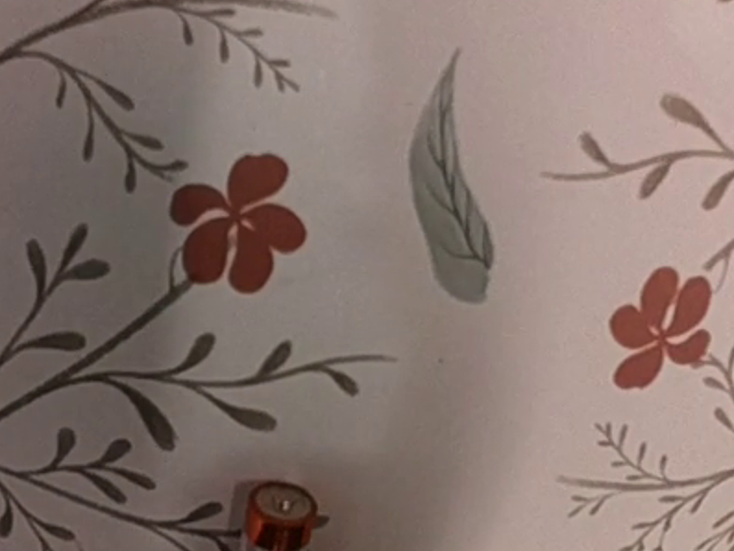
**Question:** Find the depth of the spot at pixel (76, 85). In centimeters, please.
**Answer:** 7.4

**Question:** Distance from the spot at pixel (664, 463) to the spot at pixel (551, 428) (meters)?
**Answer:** 0.023

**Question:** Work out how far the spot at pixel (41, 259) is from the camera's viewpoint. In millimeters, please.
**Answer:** 80

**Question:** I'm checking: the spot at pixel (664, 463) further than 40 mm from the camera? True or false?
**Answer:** True

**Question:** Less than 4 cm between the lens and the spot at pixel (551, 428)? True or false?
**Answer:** False

